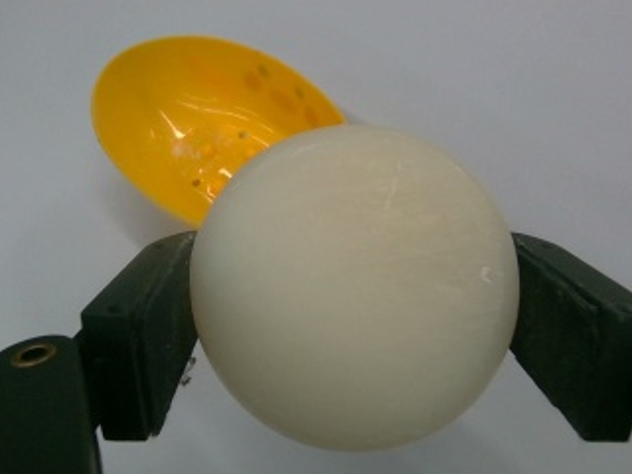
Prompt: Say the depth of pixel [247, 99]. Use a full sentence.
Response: The camera is separated from pixel [247, 99] by 19.2 centimeters.

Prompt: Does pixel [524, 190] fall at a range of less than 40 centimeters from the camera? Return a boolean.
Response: true

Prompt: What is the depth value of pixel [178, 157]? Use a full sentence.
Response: The camera sees pixel [178, 157] at a depth of 19.2 centimeters.

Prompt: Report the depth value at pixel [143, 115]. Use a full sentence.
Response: Along the camera's viewing axis, pixel [143, 115] is 18.5 centimeters out.

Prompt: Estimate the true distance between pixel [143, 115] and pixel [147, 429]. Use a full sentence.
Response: Pixel [143, 115] and pixel [147, 429] are 15.1 centimeters apart.

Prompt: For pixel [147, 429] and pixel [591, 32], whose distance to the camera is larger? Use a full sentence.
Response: Of pixel [147, 429] and pixel [591, 32], the one sitting further away is pixel [591, 32].

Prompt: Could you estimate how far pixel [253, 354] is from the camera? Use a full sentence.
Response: Measured from the camera, pixel [253, 354] is 8.0 centimeters away.

